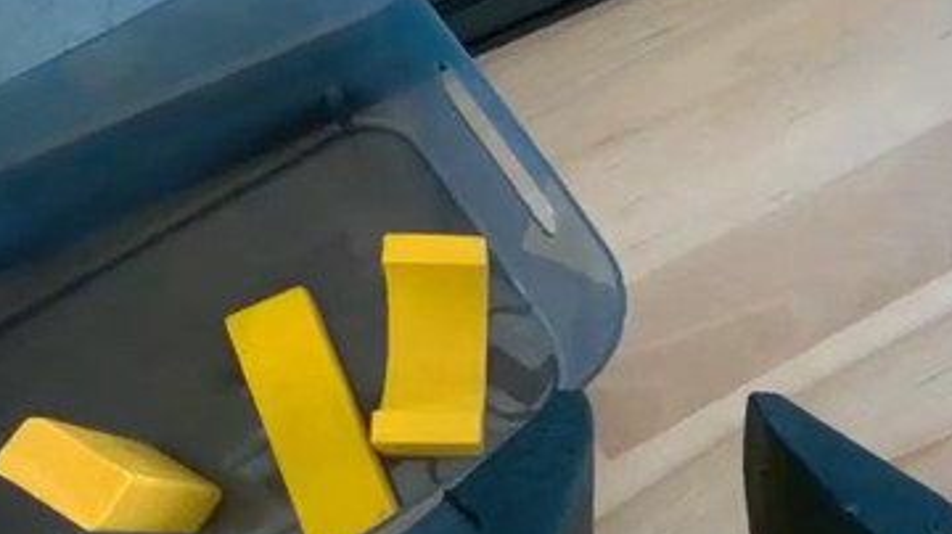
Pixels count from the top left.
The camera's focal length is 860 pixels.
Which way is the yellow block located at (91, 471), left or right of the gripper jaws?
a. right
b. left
b

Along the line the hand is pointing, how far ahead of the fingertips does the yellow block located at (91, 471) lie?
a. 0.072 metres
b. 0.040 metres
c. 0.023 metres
a

